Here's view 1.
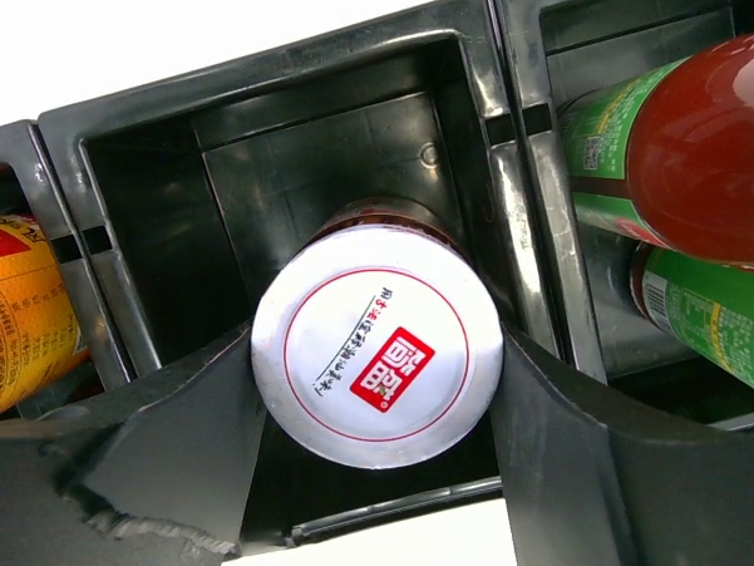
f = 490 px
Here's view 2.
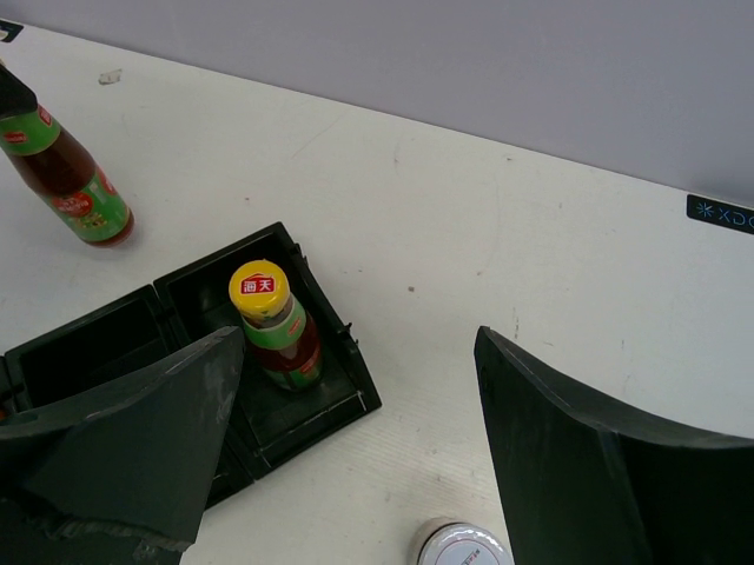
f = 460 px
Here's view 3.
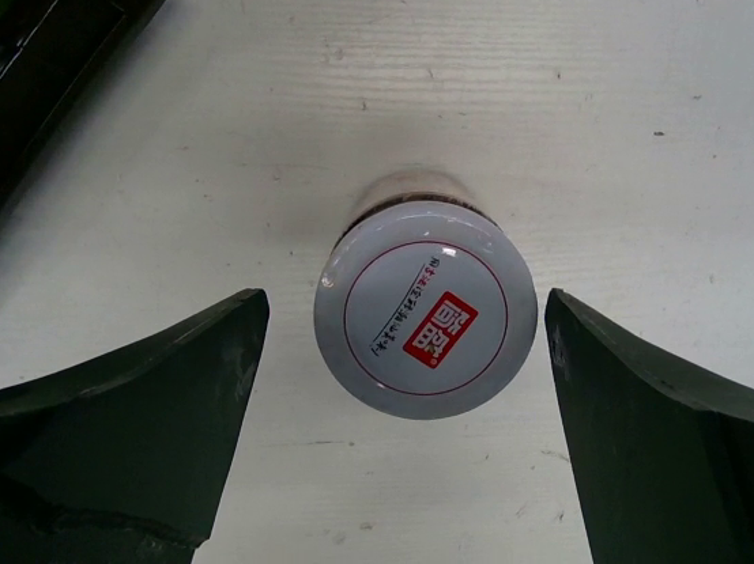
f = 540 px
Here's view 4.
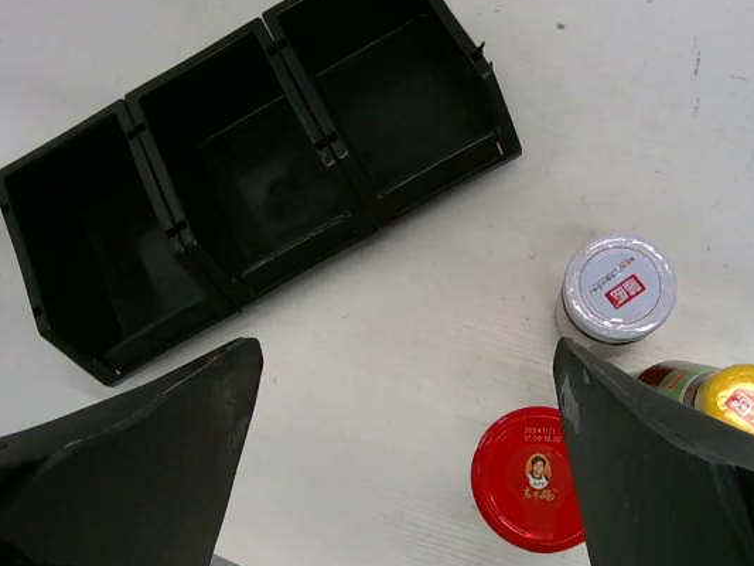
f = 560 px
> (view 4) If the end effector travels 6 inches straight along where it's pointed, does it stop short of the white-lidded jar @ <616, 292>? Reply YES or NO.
NO
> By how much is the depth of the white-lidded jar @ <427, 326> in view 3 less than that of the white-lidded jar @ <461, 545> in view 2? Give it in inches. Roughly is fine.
6 inches
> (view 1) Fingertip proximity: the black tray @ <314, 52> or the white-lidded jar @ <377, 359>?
The white-lidded jar
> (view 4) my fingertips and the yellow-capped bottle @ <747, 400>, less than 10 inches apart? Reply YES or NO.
YES
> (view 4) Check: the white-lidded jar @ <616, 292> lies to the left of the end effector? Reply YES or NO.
NO
